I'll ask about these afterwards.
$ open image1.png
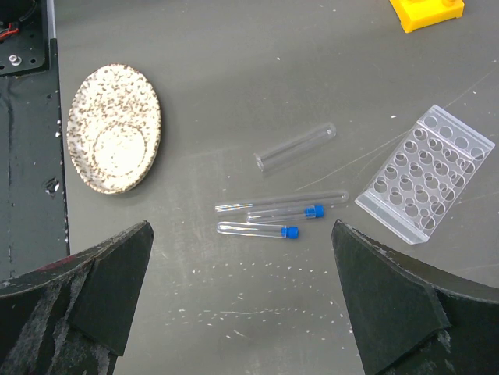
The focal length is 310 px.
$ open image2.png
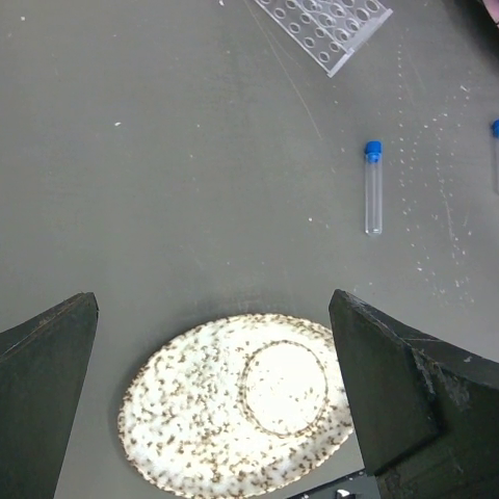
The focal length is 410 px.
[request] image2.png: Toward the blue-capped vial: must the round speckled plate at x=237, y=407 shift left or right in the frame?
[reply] right
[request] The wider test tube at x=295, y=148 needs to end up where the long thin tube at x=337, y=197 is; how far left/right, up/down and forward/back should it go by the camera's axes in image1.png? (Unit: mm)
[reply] right by 45mm, down by 57mm, back by 16mm
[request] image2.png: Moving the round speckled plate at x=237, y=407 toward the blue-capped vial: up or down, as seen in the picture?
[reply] up
